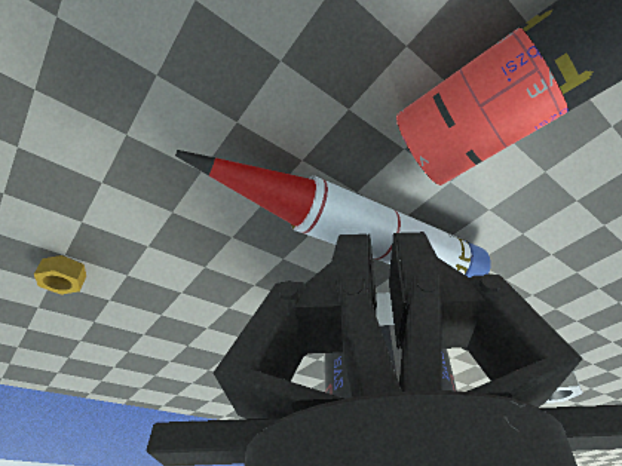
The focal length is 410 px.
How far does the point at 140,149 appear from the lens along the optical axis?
0.374 ft

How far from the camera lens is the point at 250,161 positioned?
11.7cm

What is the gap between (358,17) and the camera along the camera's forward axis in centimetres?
8.7

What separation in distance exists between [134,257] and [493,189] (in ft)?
0.406

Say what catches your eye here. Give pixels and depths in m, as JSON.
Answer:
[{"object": "marker", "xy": [334, 211], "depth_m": 0.112}, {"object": "nut", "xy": [63, 269], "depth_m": 0.145}, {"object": "battery", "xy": [573, 57], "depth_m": 0.073}]

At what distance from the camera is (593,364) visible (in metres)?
0.228

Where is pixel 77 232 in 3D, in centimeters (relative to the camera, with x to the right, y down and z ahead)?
(-7.4, 0.0, 13.9)

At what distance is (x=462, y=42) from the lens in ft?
0.296

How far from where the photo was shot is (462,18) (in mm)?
87

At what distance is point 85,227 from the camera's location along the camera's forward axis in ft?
0.451

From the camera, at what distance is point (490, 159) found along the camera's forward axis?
0.378 ft

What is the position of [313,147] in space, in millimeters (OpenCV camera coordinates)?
(1, -24, 113)
